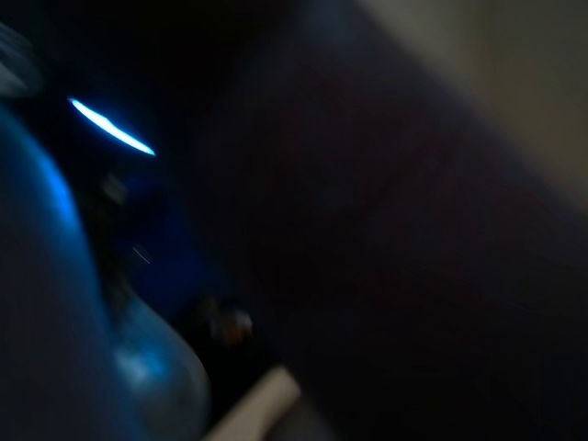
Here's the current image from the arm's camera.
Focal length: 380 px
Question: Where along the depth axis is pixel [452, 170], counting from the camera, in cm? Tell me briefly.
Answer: Roughly 6.5 centimetres.

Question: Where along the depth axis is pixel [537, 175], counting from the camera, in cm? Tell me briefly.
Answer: Roughly 6.1 centimetres.

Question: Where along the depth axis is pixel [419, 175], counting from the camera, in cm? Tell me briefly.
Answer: Roughly 6.7 centimetres.

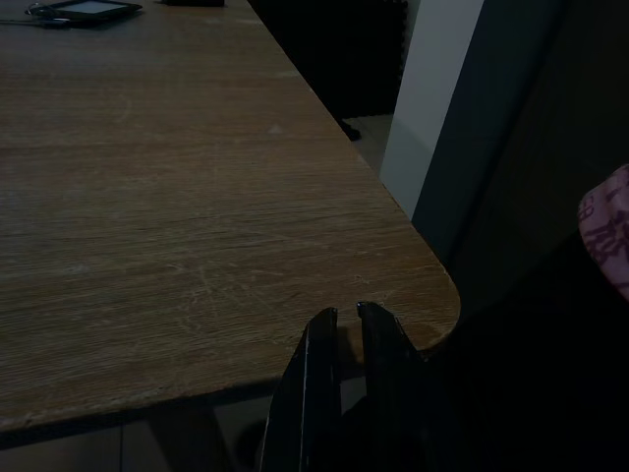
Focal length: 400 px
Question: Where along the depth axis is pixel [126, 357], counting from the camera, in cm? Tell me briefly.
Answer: Roughly 10.3 centimetres.

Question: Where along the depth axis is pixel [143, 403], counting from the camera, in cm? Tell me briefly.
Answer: Roughly 9.5 centimetres.

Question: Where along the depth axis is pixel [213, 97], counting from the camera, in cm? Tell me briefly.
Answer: Roughly 26.3 centimetres.

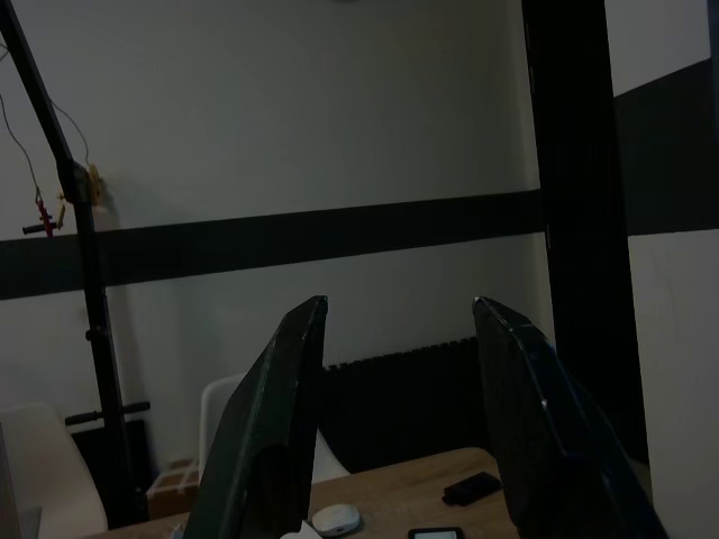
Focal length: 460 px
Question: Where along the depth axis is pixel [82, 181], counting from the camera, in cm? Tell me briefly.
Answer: Roughly 151.7 centimetres.

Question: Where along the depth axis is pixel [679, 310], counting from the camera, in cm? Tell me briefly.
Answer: Roughly 66.3 centimetres.

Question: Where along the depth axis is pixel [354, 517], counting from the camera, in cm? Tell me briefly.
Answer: Roughly 60.7 centimetres.

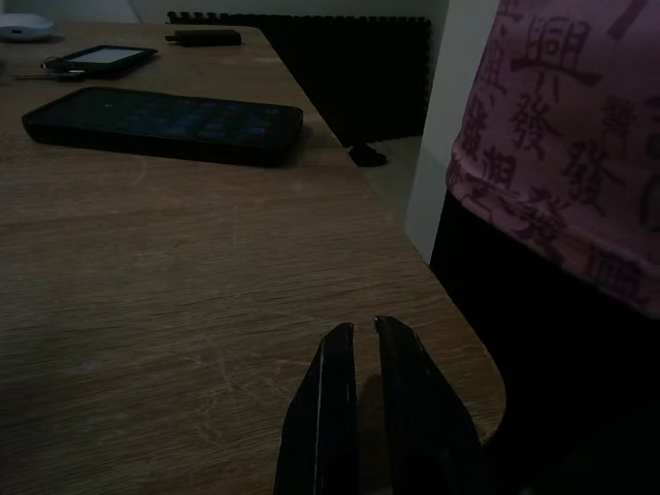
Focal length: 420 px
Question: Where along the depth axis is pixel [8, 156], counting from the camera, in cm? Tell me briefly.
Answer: Roughly 24.1 centimetres.

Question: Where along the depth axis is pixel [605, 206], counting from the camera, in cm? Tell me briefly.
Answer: Roughly 26.3 centimetres.

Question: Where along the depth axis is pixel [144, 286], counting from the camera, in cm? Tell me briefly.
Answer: Roughly 15.2 centimetres.

